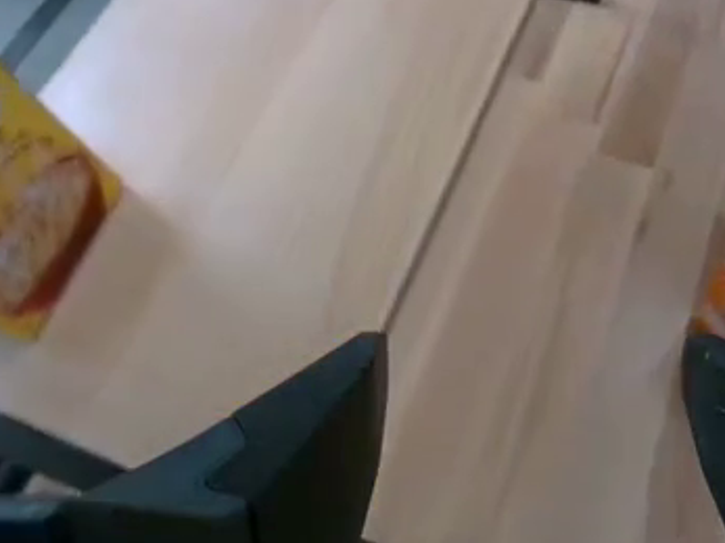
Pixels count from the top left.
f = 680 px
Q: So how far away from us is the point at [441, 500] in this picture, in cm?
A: 35.8 cm
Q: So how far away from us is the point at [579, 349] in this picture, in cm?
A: 37.2 cm
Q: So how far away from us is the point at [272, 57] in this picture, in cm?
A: 31.0 cm
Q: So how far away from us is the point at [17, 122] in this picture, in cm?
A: 24.7 cm
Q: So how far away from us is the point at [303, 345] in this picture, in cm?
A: 25.1 cm
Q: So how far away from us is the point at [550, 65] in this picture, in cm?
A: 45.6 cm
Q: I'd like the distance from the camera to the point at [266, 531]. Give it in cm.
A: 6.5 cm
